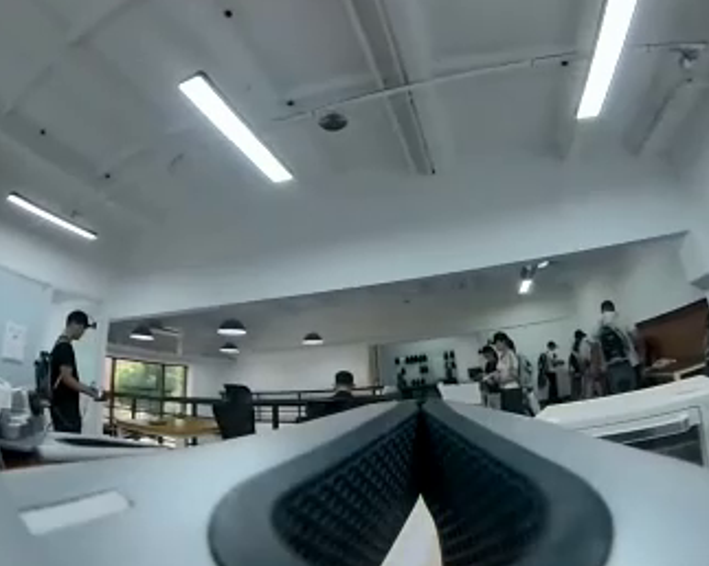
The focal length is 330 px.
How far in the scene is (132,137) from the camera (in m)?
3.238

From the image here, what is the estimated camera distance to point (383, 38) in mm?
2069

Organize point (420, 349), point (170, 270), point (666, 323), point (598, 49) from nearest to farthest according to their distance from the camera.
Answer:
point (598, 49) < point (666, 323) < point (170, 270) < point (420, 349)

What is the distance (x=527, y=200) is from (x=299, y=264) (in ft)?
8.873

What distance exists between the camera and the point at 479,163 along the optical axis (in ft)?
11.193

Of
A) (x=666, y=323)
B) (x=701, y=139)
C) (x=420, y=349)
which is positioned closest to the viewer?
(x=701, y=139)

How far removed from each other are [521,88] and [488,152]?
97.7cm

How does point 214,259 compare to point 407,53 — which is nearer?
point 407,53

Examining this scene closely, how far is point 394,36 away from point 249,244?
10.140ft

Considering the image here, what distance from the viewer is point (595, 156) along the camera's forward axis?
114.14 inches

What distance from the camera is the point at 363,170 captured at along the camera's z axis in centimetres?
385.0

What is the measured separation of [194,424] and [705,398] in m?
3.798

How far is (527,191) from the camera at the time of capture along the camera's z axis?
123.69 inches

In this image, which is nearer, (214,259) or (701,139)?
(701,139)

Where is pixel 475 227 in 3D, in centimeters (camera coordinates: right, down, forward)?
(126.6, -58.4, 329.2)

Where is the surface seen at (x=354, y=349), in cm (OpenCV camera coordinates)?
(-1.6, 115.4, 576.5)

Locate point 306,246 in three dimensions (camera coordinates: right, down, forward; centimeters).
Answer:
(-58.0, -42.3, 398.5)

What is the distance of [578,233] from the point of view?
9.357ft

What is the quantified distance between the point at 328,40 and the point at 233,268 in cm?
297.9

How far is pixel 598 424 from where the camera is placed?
0.498m

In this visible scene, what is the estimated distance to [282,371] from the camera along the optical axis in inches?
243.14

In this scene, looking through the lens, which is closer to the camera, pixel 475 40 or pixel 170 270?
pixel 475 40

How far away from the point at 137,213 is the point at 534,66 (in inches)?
220.16
